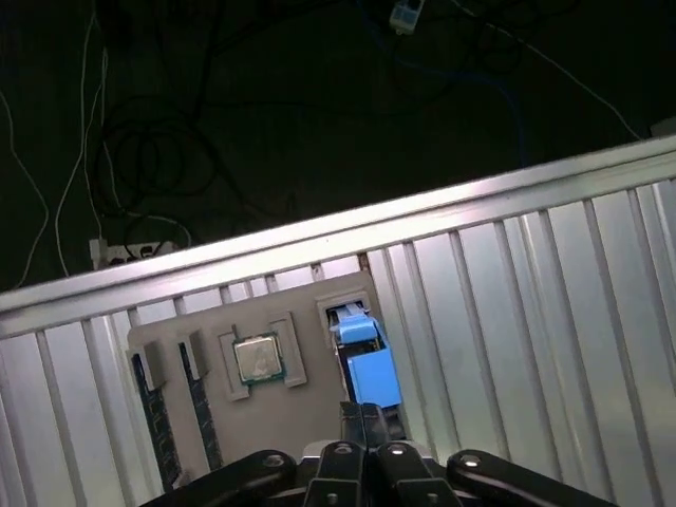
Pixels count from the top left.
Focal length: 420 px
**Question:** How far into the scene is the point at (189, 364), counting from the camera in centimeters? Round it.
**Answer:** Roughly 32cm

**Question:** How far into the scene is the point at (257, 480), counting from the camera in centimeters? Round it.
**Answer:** Roughly 10cm

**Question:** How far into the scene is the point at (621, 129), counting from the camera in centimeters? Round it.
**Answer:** Roughly 121cm

